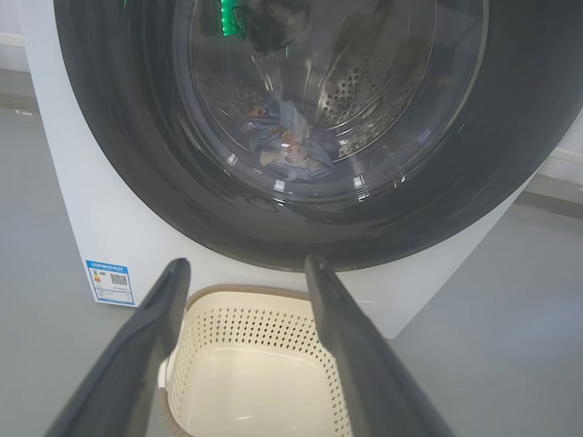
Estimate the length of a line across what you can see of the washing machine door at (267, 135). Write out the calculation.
Physical size ~ 45.3 cm
Endpoints: (94, 135), (562, 135)
Size in pixels = 562 - 94 = 468 px
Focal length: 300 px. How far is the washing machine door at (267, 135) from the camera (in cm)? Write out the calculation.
Depth = focal length * physical size / size in pixels = 300 * 45.3 / 468 = 29.0 cm
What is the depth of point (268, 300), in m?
0.47
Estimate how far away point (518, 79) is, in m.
0.25
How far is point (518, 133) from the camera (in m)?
0.27
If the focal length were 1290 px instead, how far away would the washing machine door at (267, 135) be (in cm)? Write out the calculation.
Depth = focal length * physical size / size in pixels = 1290 * 45.3 / 468 = 124.9 cm
